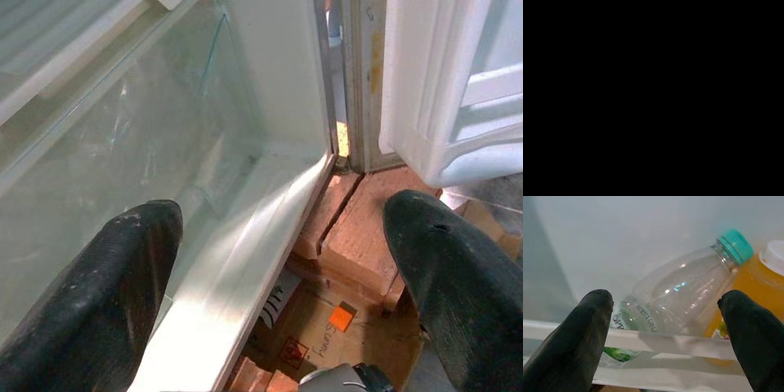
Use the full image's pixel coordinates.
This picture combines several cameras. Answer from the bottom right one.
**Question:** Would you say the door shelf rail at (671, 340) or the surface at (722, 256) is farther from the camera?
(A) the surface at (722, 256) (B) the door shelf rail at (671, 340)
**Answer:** A

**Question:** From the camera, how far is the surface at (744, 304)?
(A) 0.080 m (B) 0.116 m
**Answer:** A

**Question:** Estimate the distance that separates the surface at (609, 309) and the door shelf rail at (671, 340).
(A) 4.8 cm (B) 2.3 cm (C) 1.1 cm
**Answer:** A

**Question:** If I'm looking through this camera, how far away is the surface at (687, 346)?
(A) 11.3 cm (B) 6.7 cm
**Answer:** A

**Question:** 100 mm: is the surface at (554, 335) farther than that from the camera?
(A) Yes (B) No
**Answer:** B

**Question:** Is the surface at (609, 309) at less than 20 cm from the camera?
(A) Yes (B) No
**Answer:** A

